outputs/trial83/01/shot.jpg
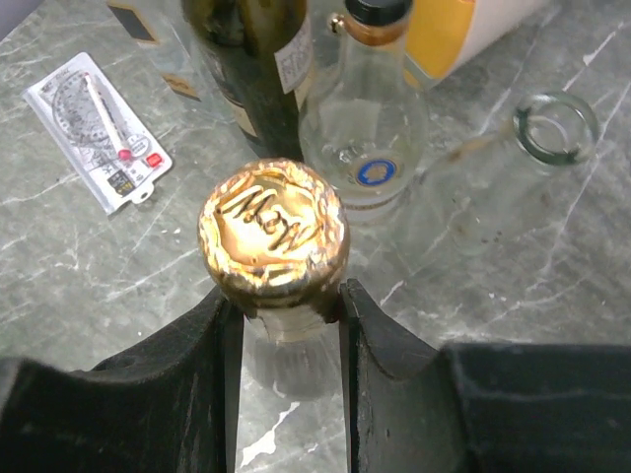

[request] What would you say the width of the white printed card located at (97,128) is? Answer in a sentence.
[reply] The white printed card located at (97,128) is roughly 8.2 centimeters across.
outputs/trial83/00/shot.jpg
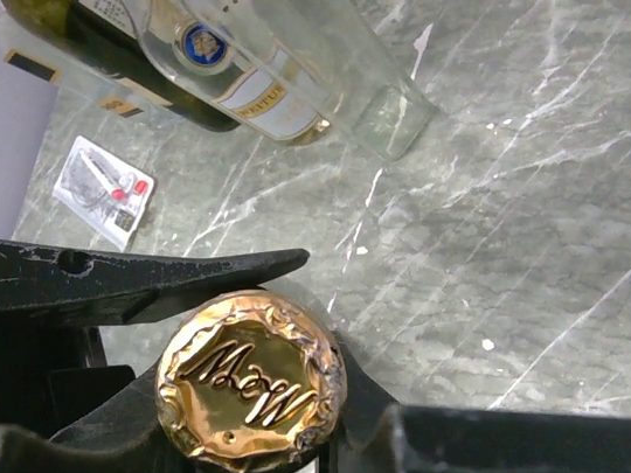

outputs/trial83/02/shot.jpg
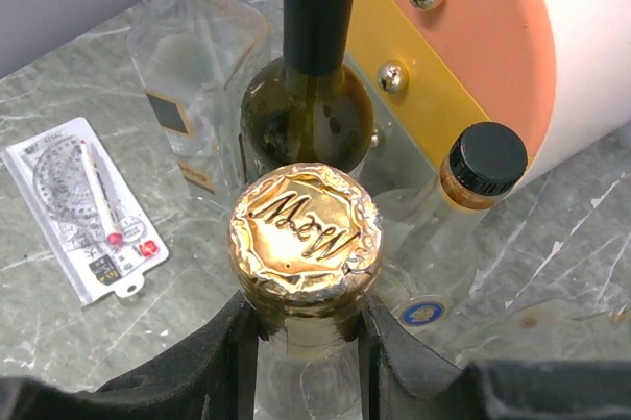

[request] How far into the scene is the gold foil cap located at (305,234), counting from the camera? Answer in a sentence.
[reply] The gold foil cap located at (305,234) lies at roughly 10.1 centimeters from the camera.
